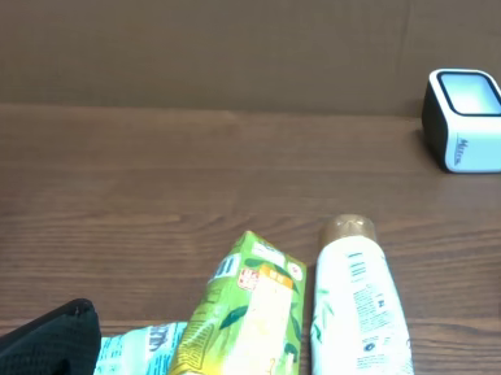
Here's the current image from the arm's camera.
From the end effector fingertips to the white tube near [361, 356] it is 15.9 centimeters.
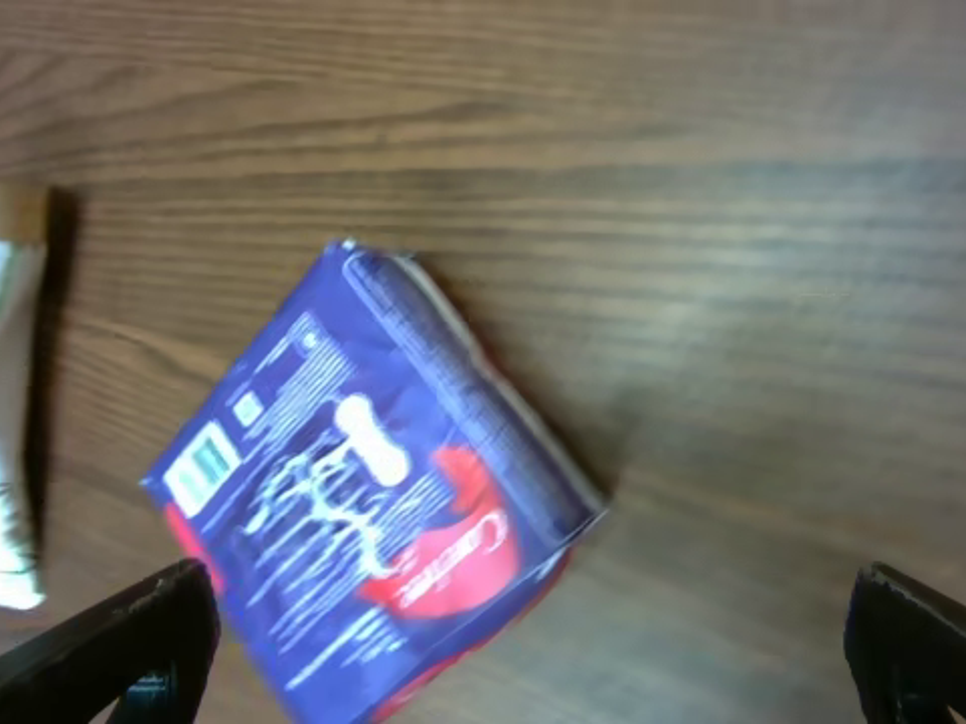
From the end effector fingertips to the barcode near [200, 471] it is 16.8 centimeters.
